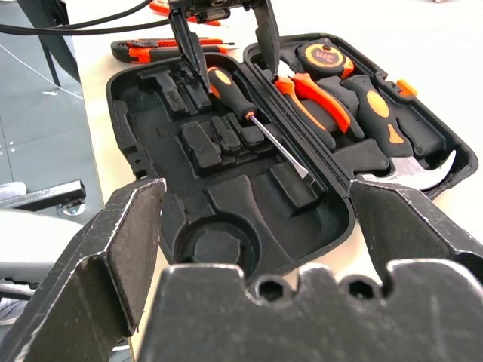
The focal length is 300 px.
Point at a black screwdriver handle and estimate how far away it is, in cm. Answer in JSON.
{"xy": [378, 122], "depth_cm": 28.2}
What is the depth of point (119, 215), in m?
0.07
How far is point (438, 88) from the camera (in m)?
0.36
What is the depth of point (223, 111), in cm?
29.8
